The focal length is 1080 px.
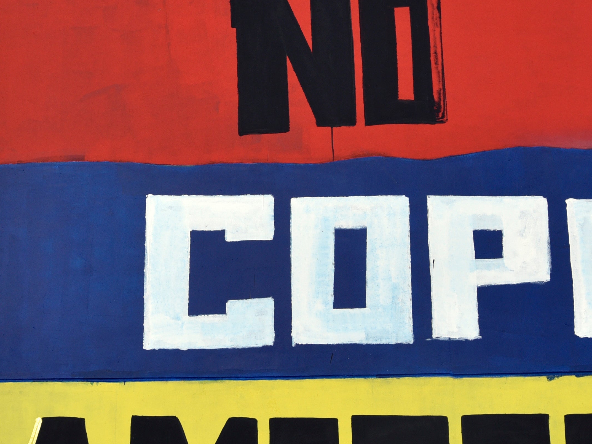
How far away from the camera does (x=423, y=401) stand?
22.2 feet

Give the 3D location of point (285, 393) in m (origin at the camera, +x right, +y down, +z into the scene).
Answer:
(-0.08, 1.06, 6.77)

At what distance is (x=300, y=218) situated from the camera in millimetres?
6999

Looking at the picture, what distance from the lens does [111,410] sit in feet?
22.1

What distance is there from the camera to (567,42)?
7279 millimetres

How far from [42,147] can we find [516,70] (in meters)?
3.18

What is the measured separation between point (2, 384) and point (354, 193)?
2571 millimetres

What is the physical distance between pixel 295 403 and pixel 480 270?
1427 millimetres

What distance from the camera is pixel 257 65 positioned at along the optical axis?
23.8 feet

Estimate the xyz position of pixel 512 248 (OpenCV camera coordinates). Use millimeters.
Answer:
(1340, 161, 6983)

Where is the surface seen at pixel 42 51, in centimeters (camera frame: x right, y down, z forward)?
(-176, -118, 729)

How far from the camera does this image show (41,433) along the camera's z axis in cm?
672

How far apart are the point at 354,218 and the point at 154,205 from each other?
4.25 ft

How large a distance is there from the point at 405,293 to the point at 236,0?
2.30 metres

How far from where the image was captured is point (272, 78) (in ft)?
23.7

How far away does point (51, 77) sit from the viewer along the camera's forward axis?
725 cm

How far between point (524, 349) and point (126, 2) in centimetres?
349

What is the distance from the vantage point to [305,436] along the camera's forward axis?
6.72 metres
